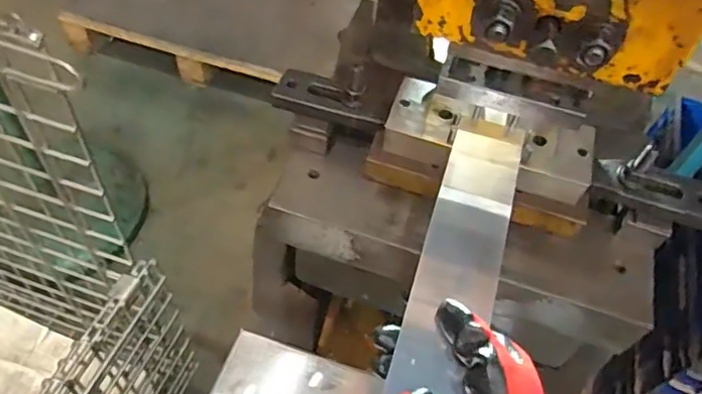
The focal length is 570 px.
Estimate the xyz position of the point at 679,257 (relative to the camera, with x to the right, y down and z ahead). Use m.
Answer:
(0.550, 0.103, 0.971)

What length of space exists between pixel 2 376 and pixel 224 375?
572mm

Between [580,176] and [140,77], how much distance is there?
1.323 metres

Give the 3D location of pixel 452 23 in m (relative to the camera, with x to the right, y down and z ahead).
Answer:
(0.066, -0.114, 0.382)

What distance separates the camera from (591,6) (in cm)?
34.8

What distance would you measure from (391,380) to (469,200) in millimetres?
172

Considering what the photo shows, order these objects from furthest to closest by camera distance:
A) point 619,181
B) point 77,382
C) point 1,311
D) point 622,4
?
point 1,311, point 77,382, point 619,181, point 622,4

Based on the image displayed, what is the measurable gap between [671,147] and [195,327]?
41.31 inches

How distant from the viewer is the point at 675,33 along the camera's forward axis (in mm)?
344

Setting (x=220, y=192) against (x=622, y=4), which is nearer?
(x=622, y=4)

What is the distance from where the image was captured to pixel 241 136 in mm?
1518

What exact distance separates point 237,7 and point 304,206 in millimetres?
1027

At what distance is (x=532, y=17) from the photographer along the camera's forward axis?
0.364 metres

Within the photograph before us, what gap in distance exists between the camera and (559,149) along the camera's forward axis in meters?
0.533

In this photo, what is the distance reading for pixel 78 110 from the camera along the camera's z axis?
1.385 meters

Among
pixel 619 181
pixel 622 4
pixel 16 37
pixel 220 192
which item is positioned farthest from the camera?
pixel 220 192

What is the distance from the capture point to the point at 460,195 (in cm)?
48.4

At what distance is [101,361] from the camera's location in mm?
692

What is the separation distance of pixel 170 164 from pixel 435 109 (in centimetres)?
103.5

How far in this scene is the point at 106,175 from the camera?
1.301 metres

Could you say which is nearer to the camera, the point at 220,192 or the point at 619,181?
the point at 619,181

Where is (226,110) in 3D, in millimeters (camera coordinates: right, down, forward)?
(-343, -236, 1552)

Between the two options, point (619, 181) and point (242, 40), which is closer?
point (619, 181)
